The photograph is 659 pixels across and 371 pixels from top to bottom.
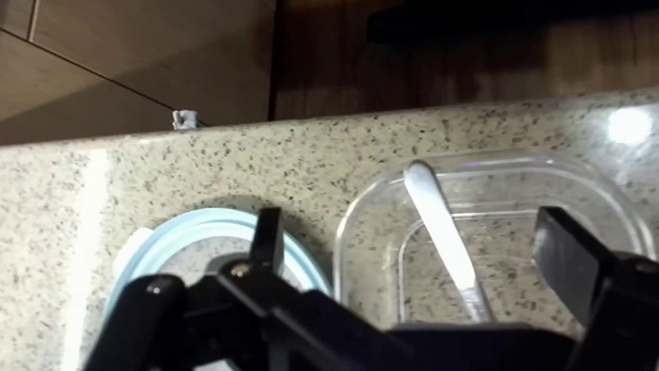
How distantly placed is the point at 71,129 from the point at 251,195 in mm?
513

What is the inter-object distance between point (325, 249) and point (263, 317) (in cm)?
19.7

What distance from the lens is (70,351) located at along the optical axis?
0.36m

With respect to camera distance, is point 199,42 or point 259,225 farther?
point 199,42

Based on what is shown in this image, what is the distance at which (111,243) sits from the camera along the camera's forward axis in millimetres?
363

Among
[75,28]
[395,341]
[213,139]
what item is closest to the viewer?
[395,341]

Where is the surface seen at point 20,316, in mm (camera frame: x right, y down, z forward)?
(-259, 110, 389)

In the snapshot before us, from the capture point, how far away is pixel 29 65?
63.7cm

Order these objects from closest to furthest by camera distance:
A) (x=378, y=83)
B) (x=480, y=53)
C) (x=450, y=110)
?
1. (x=450, y=110)
2. (x=480, y=53)
3. (x=378, y=83)

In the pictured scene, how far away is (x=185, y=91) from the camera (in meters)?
0.94

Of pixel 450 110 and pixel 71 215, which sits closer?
pixel 450 110

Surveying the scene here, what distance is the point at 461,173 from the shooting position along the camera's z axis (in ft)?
0.87

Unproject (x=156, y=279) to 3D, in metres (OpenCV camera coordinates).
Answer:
(-0.040, 0.022, 0.108)

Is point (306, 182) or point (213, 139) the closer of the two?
point (306, 182)

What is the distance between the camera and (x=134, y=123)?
81.0 centimetres

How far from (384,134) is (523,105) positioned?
8.0 centimetres

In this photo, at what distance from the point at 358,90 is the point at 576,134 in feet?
3.37

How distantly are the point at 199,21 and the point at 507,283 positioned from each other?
91.4cm

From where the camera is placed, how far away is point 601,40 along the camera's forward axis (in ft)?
3.42

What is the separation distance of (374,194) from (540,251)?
0.13 meters

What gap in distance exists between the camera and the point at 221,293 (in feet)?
0.36

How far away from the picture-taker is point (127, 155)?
37.4 centimetres

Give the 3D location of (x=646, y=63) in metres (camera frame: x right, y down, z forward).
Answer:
(0.677, -0.261, 0.997)
